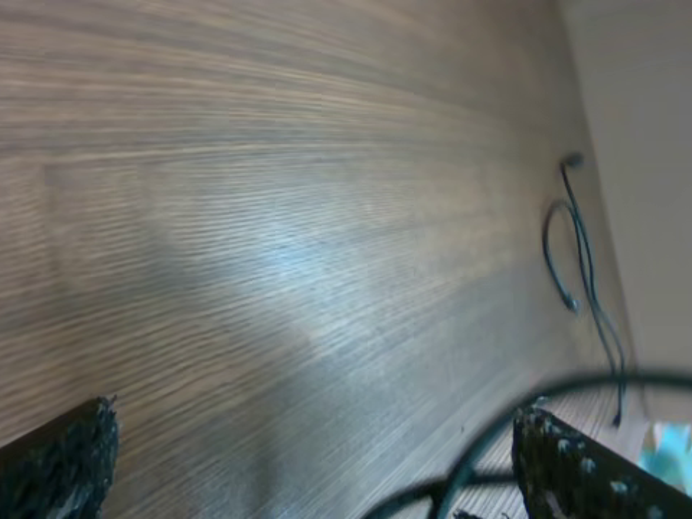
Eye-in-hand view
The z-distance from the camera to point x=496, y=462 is 14.4in.
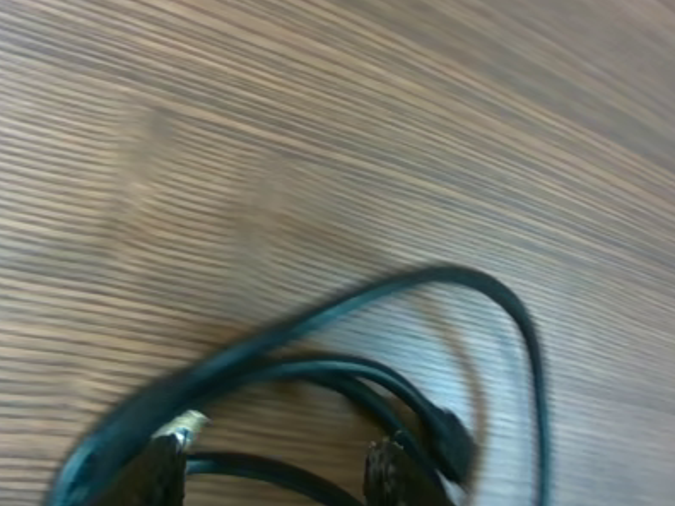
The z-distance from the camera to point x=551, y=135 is 8.5in.
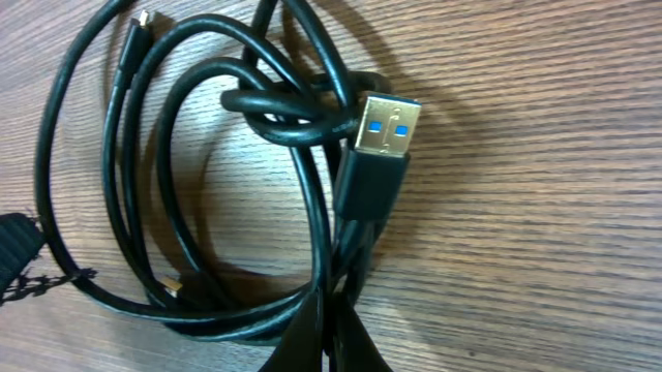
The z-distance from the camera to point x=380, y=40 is 4.2in.
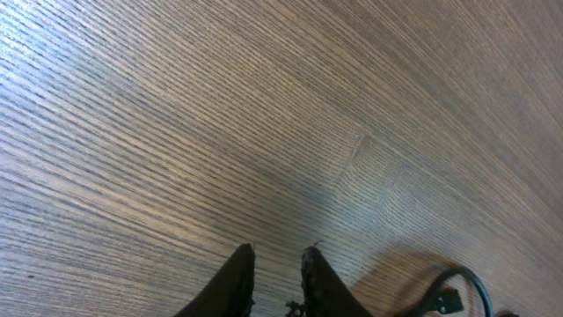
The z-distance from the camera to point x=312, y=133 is 6.1in.
